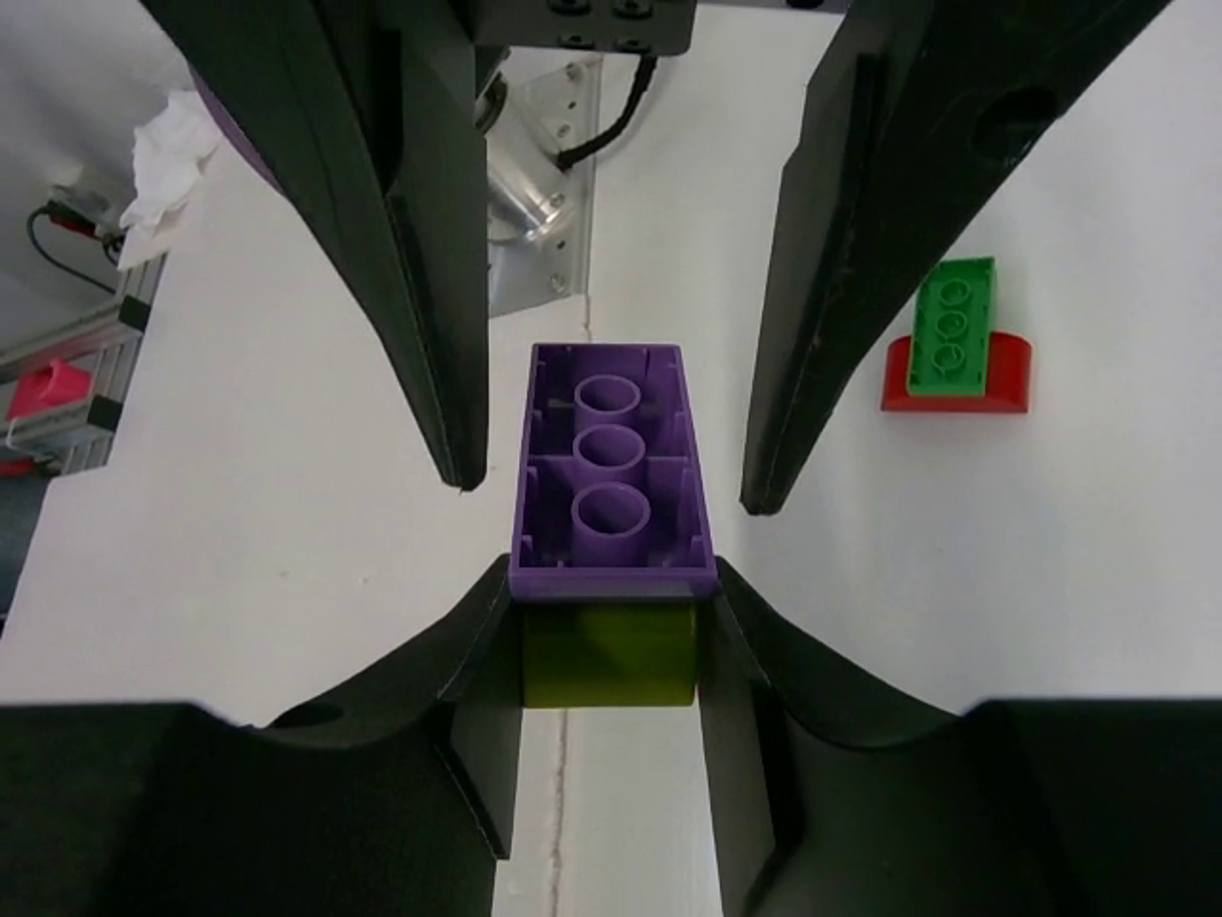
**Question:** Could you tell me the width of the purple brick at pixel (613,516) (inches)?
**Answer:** Around 1.2 inches across.

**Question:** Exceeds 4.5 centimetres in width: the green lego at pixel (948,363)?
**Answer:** no

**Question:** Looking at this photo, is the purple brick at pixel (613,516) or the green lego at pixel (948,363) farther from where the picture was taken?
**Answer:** The green lego sits farther back.

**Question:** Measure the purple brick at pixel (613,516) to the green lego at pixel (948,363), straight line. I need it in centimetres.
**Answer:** ~25.1 centimetres

